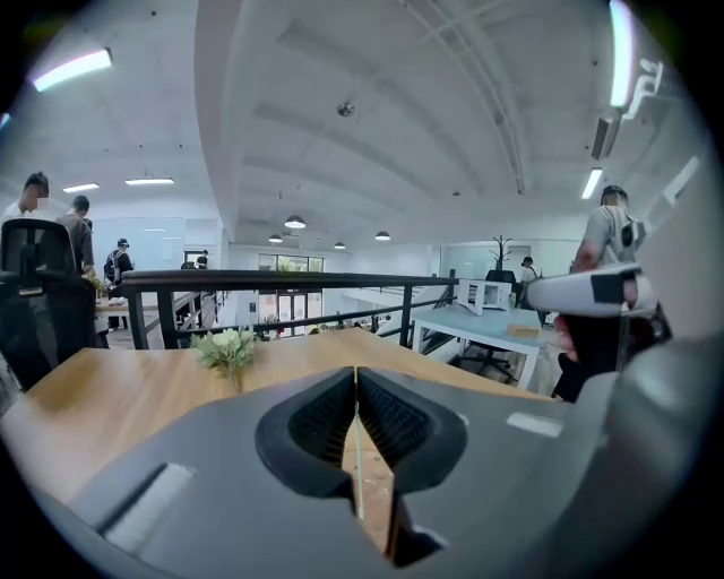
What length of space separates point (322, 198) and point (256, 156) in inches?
104.20

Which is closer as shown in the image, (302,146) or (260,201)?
(302,146)

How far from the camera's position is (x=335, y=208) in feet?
20.40

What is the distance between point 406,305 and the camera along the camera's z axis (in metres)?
1.34

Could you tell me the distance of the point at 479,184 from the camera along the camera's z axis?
13.710 ft

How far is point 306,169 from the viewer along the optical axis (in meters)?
3.83

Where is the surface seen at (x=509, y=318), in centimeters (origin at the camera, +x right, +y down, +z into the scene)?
(120.9, 26.0, 111.4)

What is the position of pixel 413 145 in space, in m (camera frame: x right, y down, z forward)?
(1.180, -3.123, 3.057)

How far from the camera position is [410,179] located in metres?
4.43

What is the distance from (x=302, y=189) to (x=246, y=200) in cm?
211.2

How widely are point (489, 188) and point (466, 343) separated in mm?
5176

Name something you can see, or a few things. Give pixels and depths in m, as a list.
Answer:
- small potted plant (230, 348): 0.405 m

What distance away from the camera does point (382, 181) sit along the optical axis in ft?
15.04

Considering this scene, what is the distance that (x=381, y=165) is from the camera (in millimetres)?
3872

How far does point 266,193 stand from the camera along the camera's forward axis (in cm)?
469.2

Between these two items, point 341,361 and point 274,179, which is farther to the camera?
point 274,179

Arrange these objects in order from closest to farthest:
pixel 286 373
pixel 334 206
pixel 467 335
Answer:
pixel 286 373 < pixel 467 335 < pixel 334 206

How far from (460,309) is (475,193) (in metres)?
5.51
